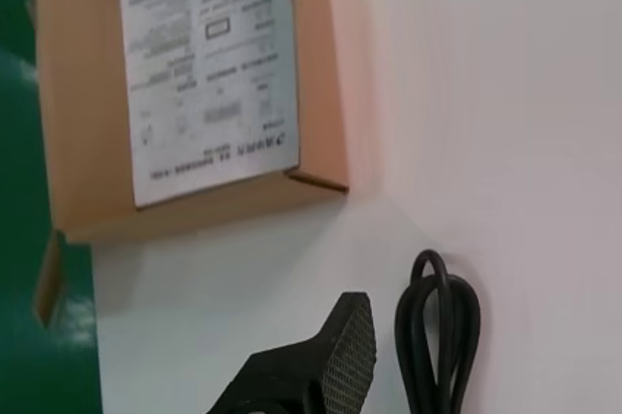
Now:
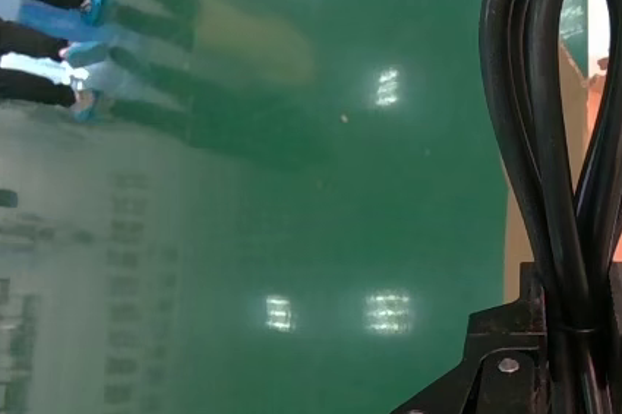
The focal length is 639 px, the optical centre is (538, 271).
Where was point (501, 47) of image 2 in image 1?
moved
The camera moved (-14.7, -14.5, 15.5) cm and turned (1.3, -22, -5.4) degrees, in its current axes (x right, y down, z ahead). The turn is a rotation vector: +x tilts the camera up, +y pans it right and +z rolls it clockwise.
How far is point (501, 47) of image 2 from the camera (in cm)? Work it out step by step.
In image 1: it moved, so can't triangulate
Estimated depth ≈ 13.7 cm
